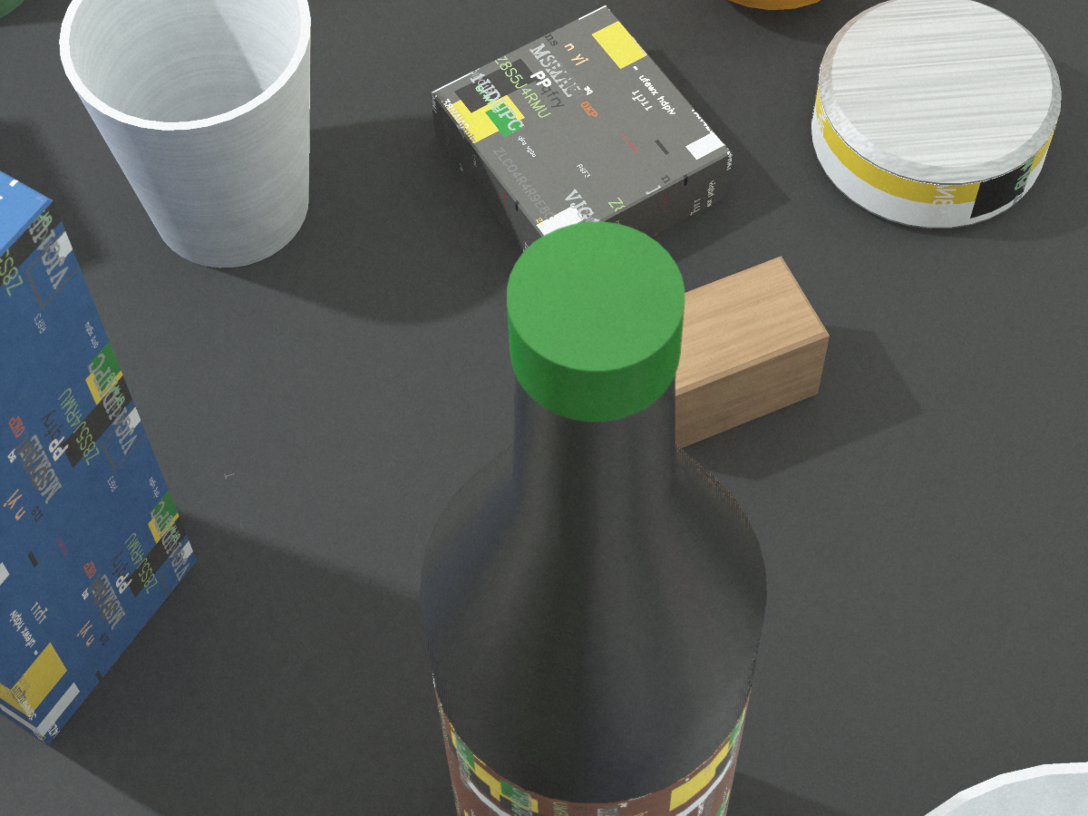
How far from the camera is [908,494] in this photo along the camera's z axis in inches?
25.46

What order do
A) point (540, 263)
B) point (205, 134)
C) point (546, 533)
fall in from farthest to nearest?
1. point (205, 134)
2. point (546, 533)
3. point (540, 263)

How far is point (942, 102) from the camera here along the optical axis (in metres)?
0.684

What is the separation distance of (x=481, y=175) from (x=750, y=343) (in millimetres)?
126

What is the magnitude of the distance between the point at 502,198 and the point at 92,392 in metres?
0.205

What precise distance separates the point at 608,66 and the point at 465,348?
11.7 centimetres

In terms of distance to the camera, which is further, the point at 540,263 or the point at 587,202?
the point at 587,202

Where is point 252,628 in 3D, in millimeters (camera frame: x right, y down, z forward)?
(-93, 71, 627)

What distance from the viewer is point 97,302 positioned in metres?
0.690

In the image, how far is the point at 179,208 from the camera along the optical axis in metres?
0.658

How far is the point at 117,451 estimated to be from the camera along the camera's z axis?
0.555m

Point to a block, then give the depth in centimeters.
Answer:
[745,351], 62.8 centimeters

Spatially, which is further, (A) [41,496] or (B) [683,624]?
(A) [41,496]

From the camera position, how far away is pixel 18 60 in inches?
29.36

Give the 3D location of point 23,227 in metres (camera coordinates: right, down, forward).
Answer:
(-0.123, -0.043, 0.462)

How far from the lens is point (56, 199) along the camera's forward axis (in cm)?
71.3

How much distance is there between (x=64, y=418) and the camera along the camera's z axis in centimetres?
52.0

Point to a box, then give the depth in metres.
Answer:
(580,135), 0.689 metres

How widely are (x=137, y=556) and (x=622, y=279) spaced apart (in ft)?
1.012
